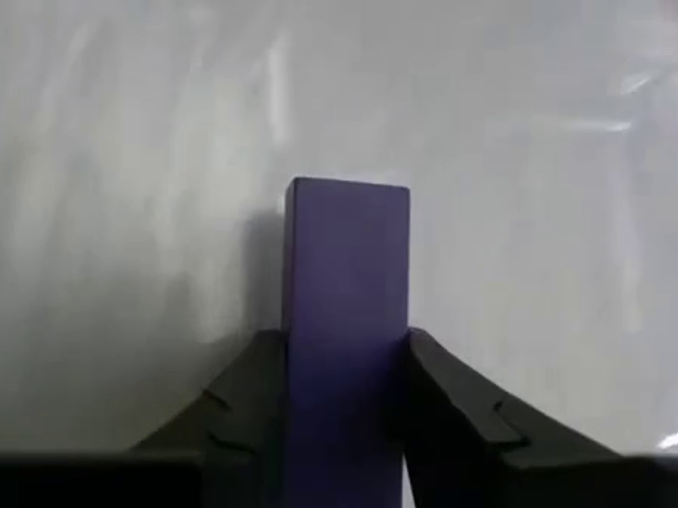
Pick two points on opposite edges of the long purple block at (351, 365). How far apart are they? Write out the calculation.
Physical size ≈ 2.1 cm
Opposite edges: (288, 364), (395, 366)
Apparent size = √((395 − 288)² + (366 − 364)²) = 107 px
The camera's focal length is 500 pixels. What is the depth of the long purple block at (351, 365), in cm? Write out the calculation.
Distance = focal length × physical size / apparent size = 500 × 2.1 / 107 = 9.8 cm
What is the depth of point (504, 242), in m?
0.14
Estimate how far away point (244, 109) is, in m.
0.12
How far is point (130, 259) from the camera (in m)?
0.11
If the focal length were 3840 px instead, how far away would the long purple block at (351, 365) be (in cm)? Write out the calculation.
Distance = focal length × physical size / apparent size = 3840 × 2.1 / 107 = 75.4 cm
